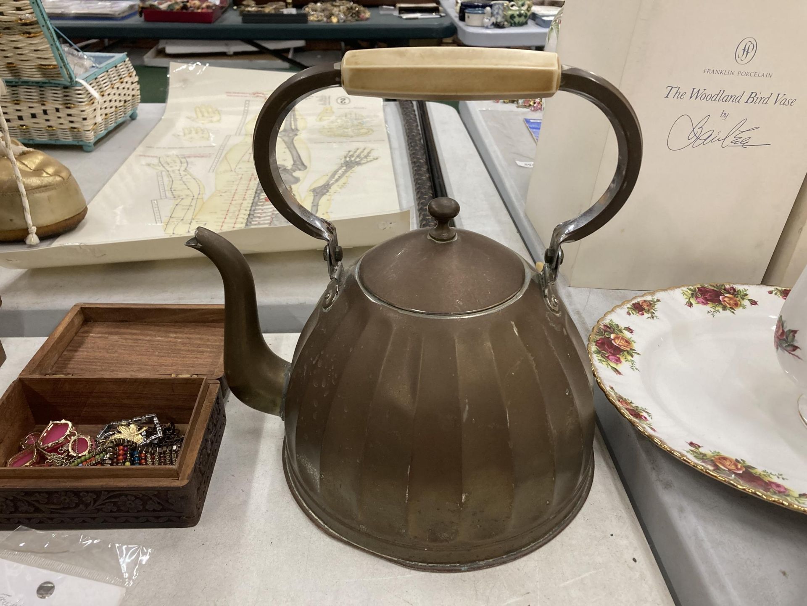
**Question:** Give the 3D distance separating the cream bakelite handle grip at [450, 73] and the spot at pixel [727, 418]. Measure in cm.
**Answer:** 31.0 centimetres.

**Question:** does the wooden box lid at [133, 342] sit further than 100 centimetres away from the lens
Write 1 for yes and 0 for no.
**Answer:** 0

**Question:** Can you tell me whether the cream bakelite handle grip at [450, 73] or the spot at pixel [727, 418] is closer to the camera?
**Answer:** The cream bakelite handle grip at [450, 73].

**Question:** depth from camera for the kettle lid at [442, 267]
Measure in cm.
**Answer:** 44.6 centimetres.

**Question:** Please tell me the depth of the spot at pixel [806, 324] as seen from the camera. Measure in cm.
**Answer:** 49.8 centimetres.

